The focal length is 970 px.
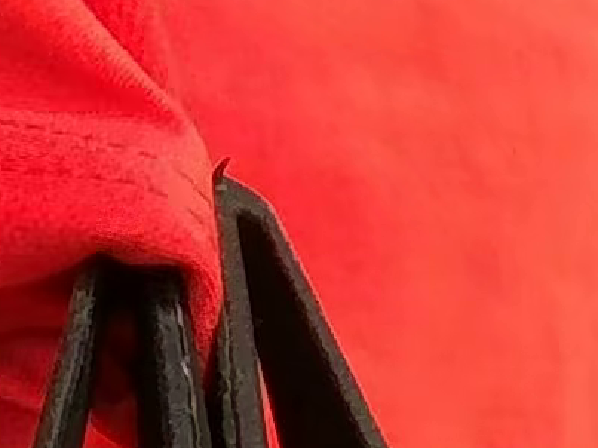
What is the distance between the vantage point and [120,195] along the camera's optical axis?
105 mm

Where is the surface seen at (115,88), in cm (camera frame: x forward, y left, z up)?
(11.6, 2.3, 1.7)

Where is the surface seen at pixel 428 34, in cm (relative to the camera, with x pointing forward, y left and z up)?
(18.3, -2.2, 3.4)

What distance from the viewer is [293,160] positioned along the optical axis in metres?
0.16

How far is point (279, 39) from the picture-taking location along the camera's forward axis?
0.532ft

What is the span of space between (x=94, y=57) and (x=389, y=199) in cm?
7.1

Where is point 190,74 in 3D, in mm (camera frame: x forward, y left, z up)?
(151, 17, 23)

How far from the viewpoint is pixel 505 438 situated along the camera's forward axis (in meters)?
0.18

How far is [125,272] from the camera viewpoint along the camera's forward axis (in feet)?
0.34

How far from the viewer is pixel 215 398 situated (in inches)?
3.57

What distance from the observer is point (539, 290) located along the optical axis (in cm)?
19.2

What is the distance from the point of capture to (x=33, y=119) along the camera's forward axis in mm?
111

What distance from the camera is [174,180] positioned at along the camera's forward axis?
0.11 metres
